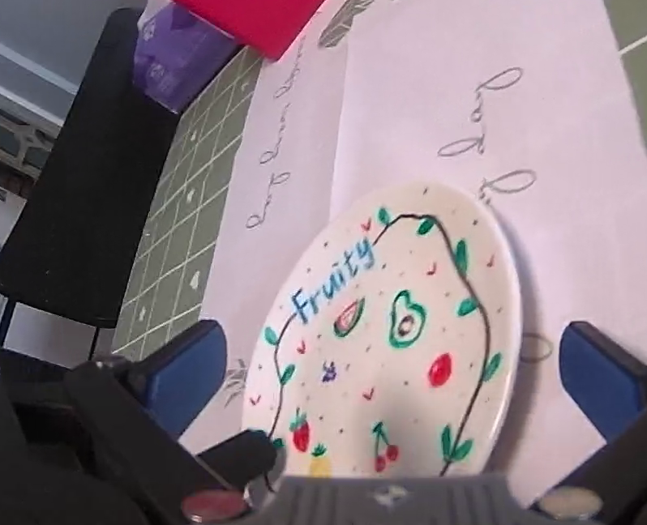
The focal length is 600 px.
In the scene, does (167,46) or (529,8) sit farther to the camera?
(167,46)

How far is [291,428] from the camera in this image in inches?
9.38

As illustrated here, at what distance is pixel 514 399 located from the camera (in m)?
0.161

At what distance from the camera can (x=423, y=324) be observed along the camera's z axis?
0.198 metres

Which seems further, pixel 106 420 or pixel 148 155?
pixel 148 155

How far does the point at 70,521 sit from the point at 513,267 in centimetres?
13.8

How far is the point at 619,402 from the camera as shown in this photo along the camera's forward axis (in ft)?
0.341

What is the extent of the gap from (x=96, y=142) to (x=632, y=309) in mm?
622

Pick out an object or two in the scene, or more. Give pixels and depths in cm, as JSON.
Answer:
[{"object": "plate", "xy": [394, 330], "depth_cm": 20.8}]

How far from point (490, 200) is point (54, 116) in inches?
45.01

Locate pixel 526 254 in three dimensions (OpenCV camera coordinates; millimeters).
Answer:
(61, -2, 177)

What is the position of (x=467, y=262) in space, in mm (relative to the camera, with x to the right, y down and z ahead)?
(45, 0, 188)

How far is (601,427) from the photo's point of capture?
112 millimetres

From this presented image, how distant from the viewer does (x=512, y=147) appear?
0.654 ft

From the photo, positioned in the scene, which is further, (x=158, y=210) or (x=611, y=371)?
(x=158, y=210)

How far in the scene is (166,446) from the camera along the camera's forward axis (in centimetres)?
7.4

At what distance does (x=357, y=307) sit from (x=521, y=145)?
8.6cm

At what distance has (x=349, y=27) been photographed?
36.4cm
